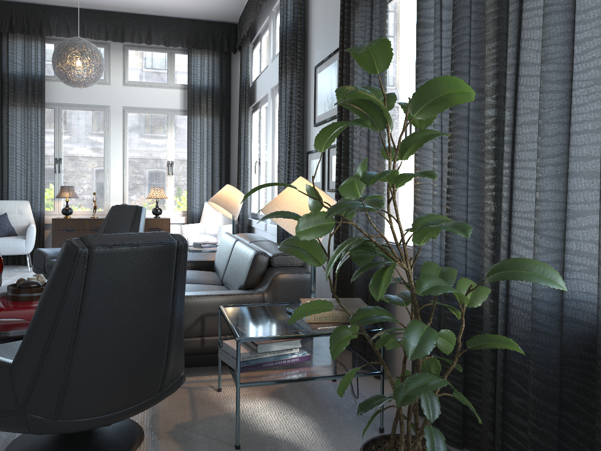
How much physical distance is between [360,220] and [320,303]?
1.26 meters

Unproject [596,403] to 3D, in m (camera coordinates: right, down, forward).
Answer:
(0.78, 0.52, 1.37)

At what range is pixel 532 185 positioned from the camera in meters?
1.55

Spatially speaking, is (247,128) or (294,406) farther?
(247,128)

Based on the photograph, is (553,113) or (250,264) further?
(250,264)

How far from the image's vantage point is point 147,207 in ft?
23.3

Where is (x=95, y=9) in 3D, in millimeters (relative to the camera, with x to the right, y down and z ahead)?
(-2652, -2534, 6743)

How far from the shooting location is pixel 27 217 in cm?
645

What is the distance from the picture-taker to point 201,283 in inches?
139

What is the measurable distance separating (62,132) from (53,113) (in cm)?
27

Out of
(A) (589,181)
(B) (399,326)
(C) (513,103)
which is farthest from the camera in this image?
(B) (399,326)

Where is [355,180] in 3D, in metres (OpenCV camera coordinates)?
(0.14, -0.06, 1.29)

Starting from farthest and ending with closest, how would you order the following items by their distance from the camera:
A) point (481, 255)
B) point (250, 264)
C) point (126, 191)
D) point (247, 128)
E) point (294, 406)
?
1. point (126, 191)
2. point (247, 128)
3. point (250, 264)
4. point (294, 406)
5. point (481, 255)

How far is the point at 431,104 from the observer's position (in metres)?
1.35

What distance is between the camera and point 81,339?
59.2 inches

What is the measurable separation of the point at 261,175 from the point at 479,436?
4.79 m

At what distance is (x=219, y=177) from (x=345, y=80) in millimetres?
4362

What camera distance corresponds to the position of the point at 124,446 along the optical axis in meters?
1.87

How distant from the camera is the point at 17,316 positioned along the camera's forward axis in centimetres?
280

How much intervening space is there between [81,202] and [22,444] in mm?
5441

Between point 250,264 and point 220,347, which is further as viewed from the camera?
point 250,264

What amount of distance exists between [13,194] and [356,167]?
5.36m

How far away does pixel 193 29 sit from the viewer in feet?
23.0
